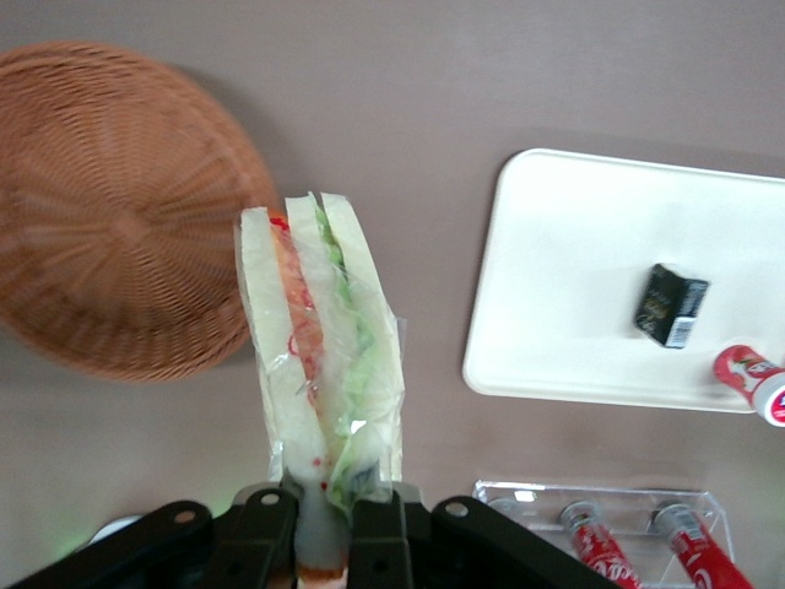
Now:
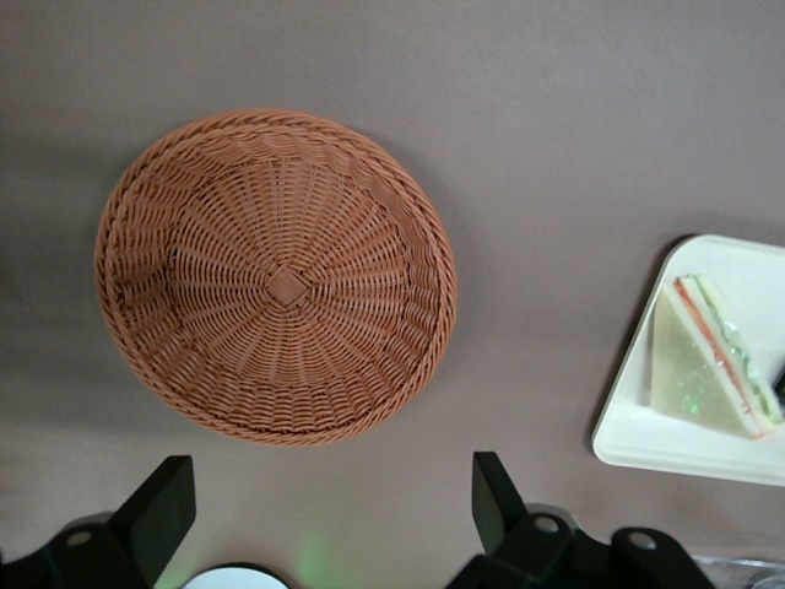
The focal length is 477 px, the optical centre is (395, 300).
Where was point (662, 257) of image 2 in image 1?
[497, 174]
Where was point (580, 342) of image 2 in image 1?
[434, 269]
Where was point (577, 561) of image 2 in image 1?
on the gripper
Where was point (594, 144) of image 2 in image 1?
[407, 64]
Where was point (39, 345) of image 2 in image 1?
out of view
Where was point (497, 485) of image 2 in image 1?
on the gripper
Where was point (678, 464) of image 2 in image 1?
[559, 392]
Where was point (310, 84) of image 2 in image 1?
[121, 23]
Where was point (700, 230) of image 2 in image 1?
[532, 145]
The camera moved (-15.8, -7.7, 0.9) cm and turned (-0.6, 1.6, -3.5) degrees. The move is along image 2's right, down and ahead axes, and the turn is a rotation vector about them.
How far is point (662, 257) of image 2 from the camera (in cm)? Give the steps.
In image 1: (497, 174)
Lens distortion: small
With the camera's turn undone = (497, 174) rotated by (0.6, -1.6, 3.5) degrees = (491, 175)
Disparity in x = 491 - 662 = -171 px
Pixels from centre = 491 - 395 = 96 px
Depth = (focal length * move right - pixels from centre * move ahead) / disparity = (477 * (-15.8) - 96 * 0.9) / (-171) = (-7536.6 - 86.4) / (-171) = -7623 / (-171) = 44.6 cm
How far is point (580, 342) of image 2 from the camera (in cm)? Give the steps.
In image 1: (434, 269)
Lens distortion: small
With the camera's turn undone = (434, 269) rotated by (0.6, -1.6, 3.5) degrees = (423, 266)
Disparity in x = 423 - 580 = -157 px
Pixels from centre = 423 - 395 = 28 px
Depth = (focal length * move right - pixels from centre * move ahead) / disparity = (477 * (-15.8) - 28 * 0.9) / (-157) = (-7536.6 - 25.2) / (-157) = -7561.8 / (-157) = 48.2 cm
